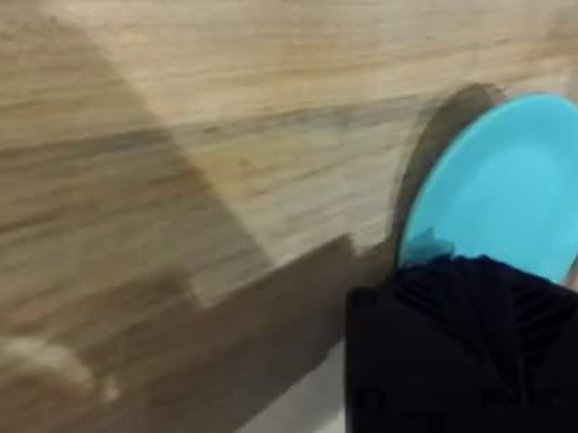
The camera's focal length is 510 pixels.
what depth is point x=303, y=142 at
In millimeters, please.

146

Can you tell how much farther the camera is from point x=518, y=221 than from point x=68, y=52? In millimeters, please.

116

In the actual world, point x=68, y=52 is how far from point x=292, y=389? In millimeters, please.

119

Estimate the distance from the camera to point x=235, y=50. In millimeters, please.

125

How far apart are point x=235, y=50 and point x=303, y=142 in real space, point to point? In millimeters, please.

33

